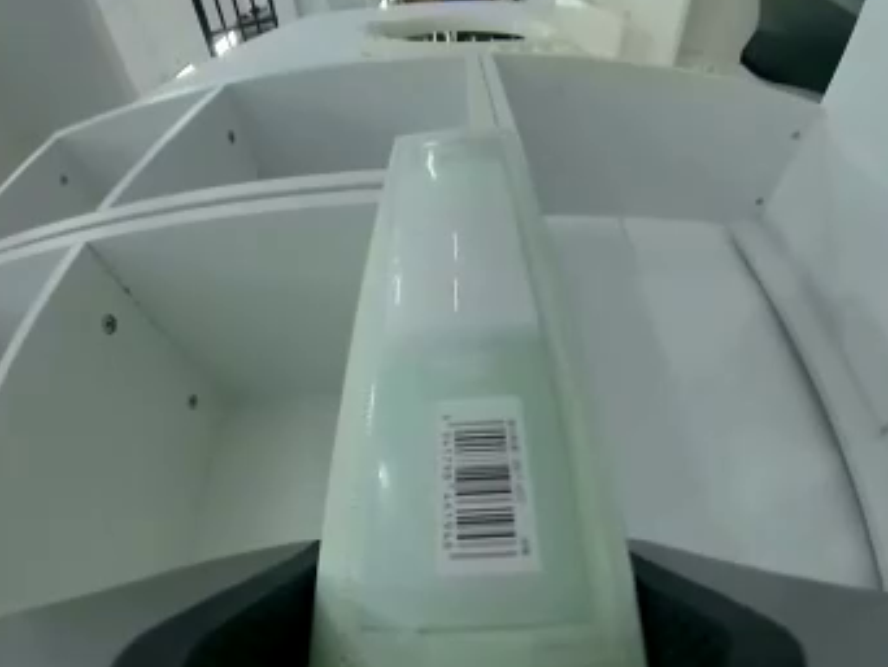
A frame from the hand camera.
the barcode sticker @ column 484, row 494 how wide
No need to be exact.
about 2cm
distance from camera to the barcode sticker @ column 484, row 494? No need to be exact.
about 7cm
